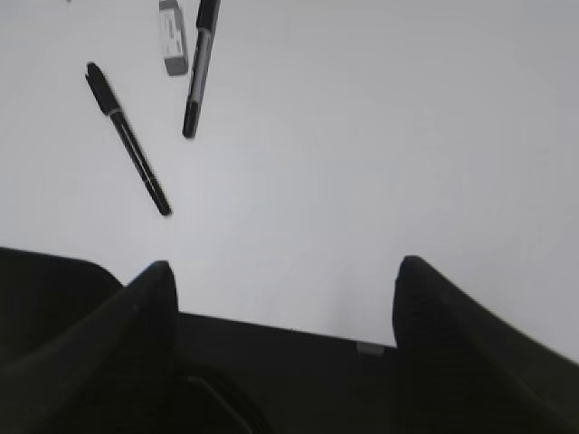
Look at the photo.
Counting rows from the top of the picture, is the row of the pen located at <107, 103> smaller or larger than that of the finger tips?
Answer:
smaller
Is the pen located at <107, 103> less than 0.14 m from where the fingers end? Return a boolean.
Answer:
false
